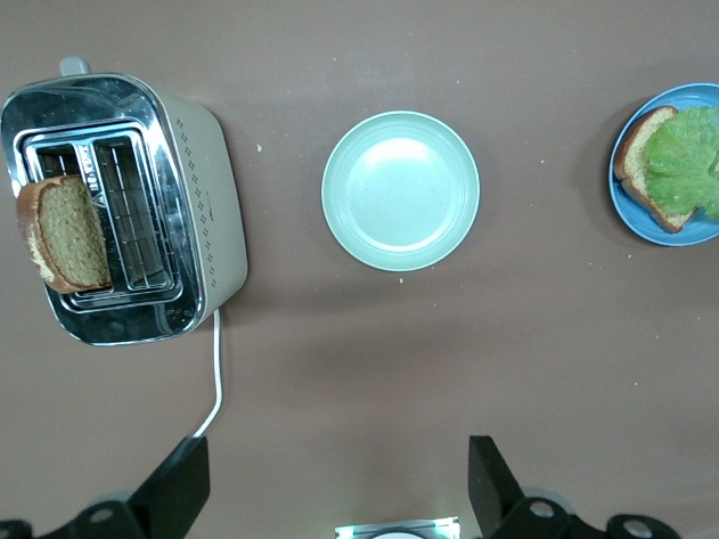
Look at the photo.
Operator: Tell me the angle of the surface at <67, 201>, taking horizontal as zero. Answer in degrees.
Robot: approximately 76°
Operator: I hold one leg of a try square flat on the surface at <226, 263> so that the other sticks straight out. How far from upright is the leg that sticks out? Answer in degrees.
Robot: approximately 89°
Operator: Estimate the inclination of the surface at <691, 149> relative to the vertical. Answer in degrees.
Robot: approximately 80°
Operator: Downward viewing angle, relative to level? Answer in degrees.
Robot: approximately 78°
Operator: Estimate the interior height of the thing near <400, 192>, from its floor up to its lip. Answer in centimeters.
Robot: approximately 1.8 cm
